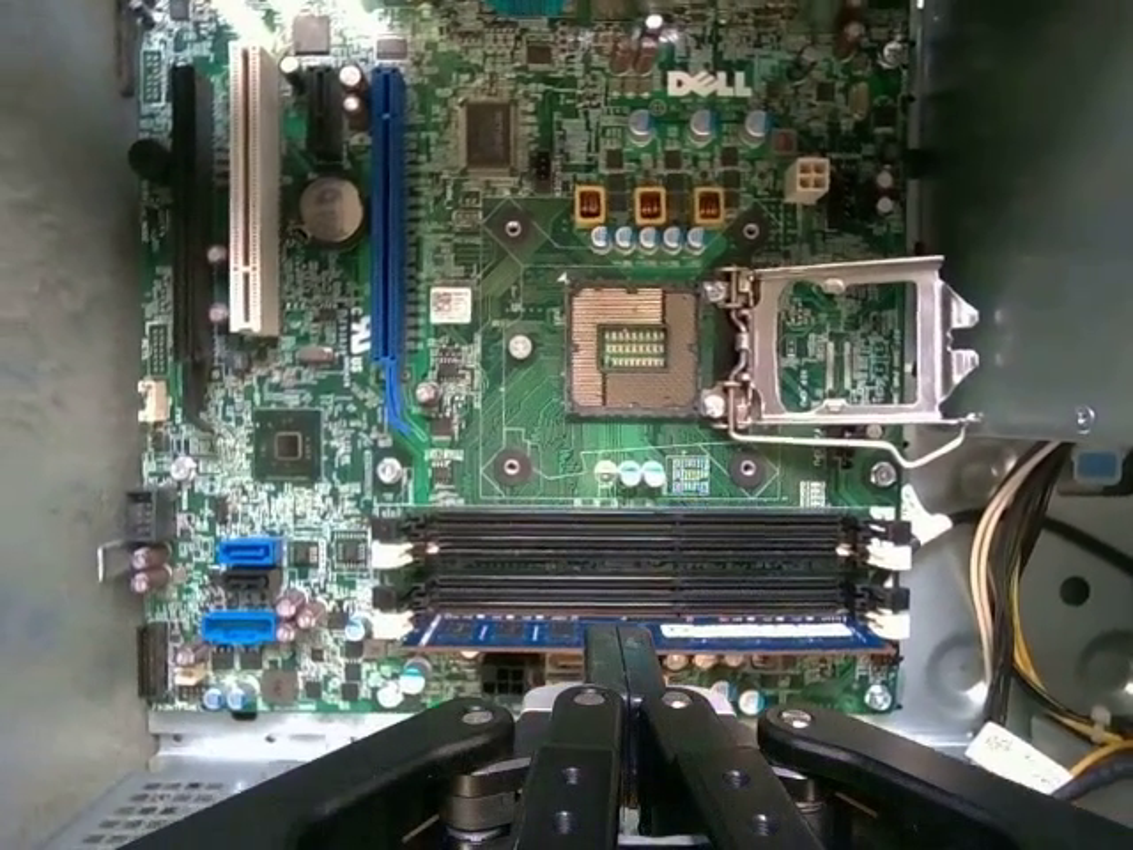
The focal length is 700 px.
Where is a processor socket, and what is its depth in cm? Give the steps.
Position in the image: (622, 346)
Endpoints: (632, 417), (635, 287)
Apparent size = √((635 - 632)² + (417 - 287)²) = 130 px
Real size ≈ 4.1 cm
Depth = focal length × real size / apparent size = 700 × 4.1 / 130 = 22.1 cm
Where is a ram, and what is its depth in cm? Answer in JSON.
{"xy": [742, 631], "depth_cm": 20.0}
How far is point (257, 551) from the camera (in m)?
0.218
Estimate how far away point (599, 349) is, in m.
0.220
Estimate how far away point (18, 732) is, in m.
0.181
